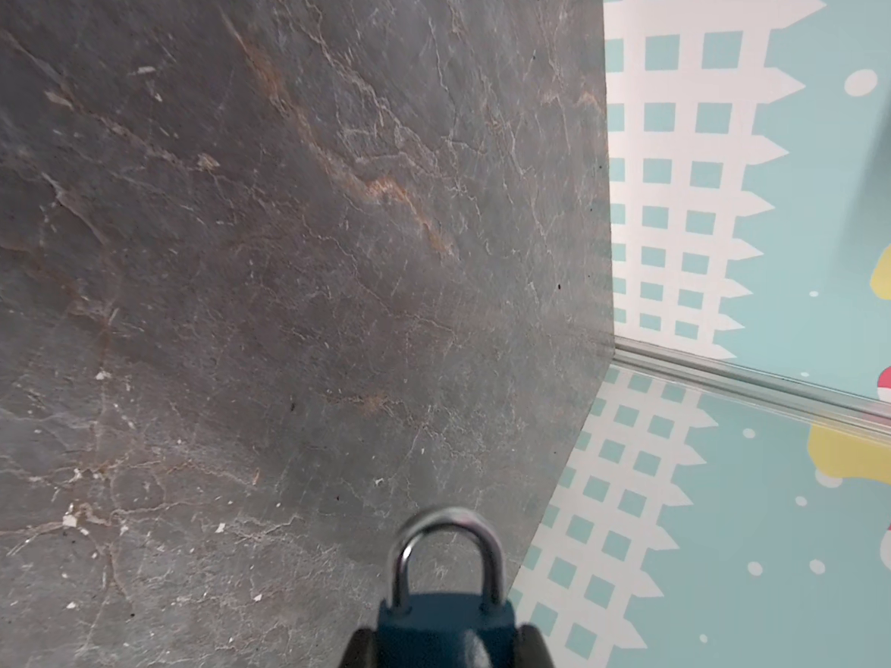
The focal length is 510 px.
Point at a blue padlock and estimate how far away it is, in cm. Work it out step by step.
Position in the image: (445, 636)
Edge pixels: (377, 633), (514, 633)
Size in pixels = 514 - 377 = 137 px
True size ≈ 2.3 cm
Depth = focal length * true size / size in pixels = 510 * 2.3 / 137 = 8.6 cm
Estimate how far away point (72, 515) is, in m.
0.175
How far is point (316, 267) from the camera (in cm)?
23.8
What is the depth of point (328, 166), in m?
0.229
